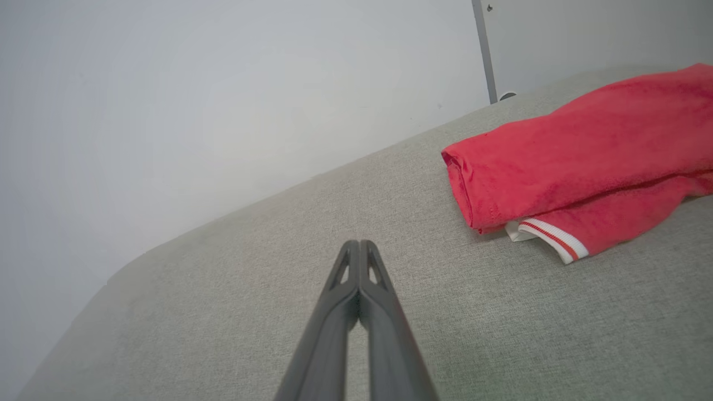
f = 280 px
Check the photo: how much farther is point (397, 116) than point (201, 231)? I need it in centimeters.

roughly 10.1 cm

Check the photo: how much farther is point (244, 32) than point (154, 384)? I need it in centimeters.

roughly 26.2 cm

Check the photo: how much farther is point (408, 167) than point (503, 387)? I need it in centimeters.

roughly 20.4 cm

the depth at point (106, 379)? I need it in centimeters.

roughly 30.2 cm

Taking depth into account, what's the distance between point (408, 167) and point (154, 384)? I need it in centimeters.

roughly 36.0 cm

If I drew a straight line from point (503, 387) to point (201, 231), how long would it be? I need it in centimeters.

roughly 52.5 cm

